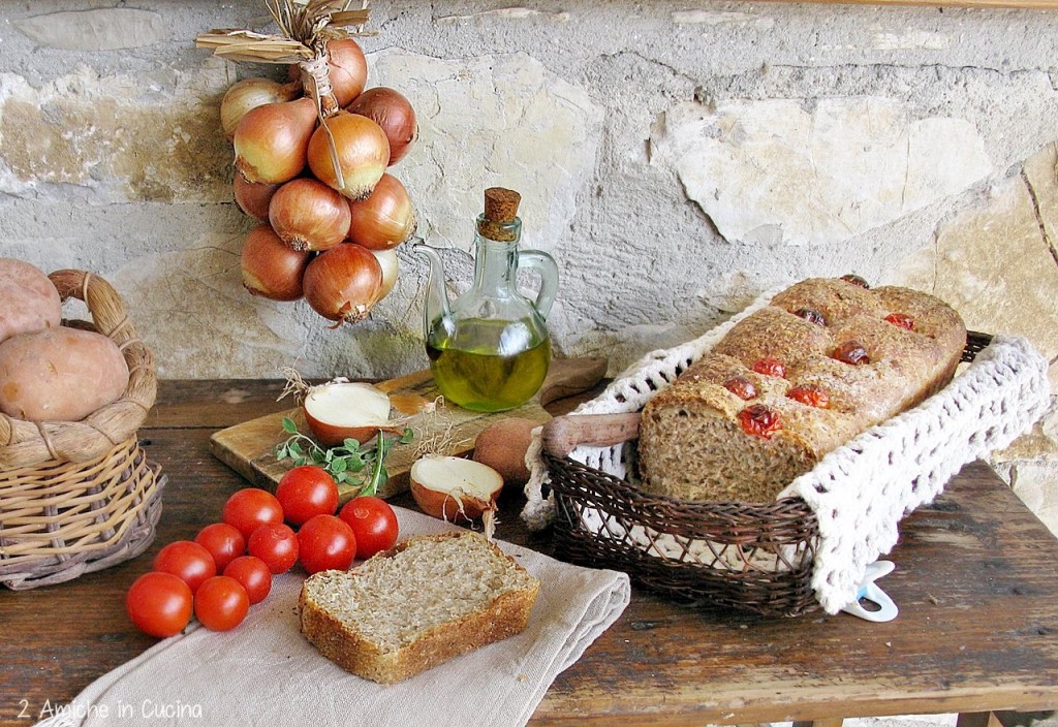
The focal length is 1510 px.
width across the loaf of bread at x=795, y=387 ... 10.2 centimeters
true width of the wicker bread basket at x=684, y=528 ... 16.3 centimeters
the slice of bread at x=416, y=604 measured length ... 14.0 centimeters
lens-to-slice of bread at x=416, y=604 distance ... 89.0 centimeters
